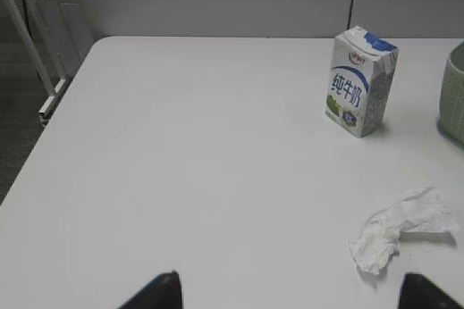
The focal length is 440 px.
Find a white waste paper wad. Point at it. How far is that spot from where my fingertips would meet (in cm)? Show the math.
Where the fingertips would meet: at (289, 308), depth ~ 12.0 cm
White waste paper wad: at (420, 212), depth ~ 43.1 cm
Ahead = object depth - fingertip depth = 43.1 - 12.0 = 31.1 cm
Right of the fingertips ~ 13.4 cm
Down from the fingertips ~ -1.1 cm
Distance = sqrt(ahead**2 + right**2 + down**2) = sqrt(31.1**2 + 13.4**2 + (-1.1)**2) = 33.9 cm
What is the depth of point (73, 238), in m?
0.434
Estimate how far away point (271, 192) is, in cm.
47.4
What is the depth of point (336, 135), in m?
0.537
